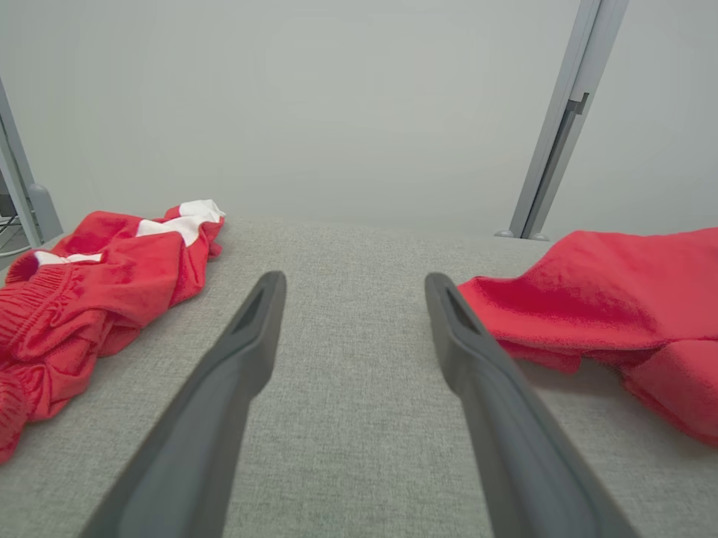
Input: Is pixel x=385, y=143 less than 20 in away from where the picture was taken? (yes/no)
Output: no
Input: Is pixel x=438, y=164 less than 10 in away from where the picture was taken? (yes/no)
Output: no
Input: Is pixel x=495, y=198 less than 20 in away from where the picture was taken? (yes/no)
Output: no
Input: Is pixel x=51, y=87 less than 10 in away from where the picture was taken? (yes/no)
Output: no
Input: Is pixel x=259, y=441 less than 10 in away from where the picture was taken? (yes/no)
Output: yes
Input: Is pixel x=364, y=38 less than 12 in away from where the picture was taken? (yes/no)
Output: no
